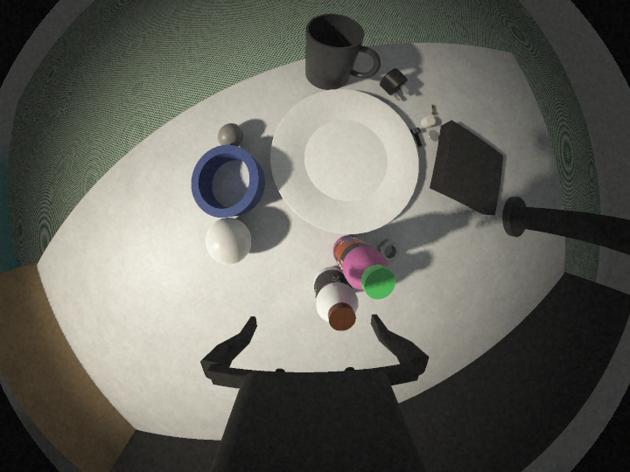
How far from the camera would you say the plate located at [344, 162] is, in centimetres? around 31.2 centimetres
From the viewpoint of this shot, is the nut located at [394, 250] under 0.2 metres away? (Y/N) N
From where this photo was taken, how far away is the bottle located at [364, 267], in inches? around 8.0 inches
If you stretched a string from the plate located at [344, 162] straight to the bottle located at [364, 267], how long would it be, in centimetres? around 17.9 centimetres
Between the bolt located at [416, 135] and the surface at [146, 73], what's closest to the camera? the bolt located at [416, 135]
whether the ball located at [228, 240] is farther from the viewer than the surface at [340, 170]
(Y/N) N
